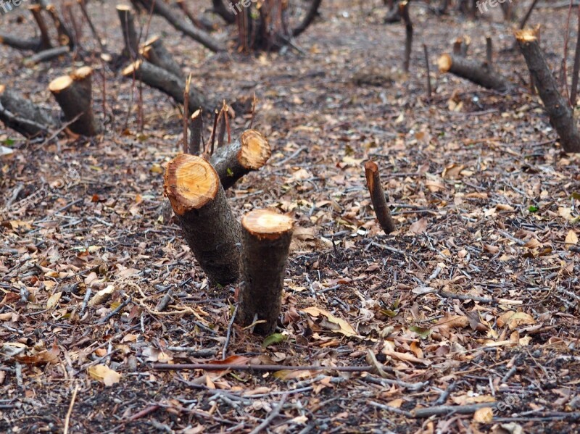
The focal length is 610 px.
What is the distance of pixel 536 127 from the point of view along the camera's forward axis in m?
5.55

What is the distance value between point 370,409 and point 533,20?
1019 centimetres

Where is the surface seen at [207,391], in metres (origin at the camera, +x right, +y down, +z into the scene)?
(-0.32, 0.68, 2.39)

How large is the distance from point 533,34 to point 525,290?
2.77 metres

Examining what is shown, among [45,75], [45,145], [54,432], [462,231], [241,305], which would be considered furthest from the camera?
[45,75]

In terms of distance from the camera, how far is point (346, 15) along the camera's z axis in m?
12.3

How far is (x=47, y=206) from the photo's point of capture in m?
4.43

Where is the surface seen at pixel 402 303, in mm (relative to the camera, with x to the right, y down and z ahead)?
(561, 435, 3051)

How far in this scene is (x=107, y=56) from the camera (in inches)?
327

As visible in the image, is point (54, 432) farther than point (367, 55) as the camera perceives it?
No

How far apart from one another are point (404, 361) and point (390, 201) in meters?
1.85

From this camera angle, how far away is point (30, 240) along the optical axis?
3.87 metres

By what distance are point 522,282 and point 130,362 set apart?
1992 millimetres

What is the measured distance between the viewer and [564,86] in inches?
258

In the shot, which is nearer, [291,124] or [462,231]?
[462,231]

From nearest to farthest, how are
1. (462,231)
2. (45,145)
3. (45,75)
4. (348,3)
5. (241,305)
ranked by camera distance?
1. (241,305)
2. (462,231)
3. (45,145)
4. (45,75)
5. (348,3)

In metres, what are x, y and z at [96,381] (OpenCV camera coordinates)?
(-0.78, 0.67, 2.47)

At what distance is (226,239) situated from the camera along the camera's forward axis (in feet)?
9.86

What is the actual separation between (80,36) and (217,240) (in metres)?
7.14

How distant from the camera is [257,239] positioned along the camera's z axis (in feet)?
7.80

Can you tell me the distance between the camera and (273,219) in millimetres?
2438

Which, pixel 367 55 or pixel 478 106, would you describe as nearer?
pixel 478 106

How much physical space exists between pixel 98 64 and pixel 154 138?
10.3ft
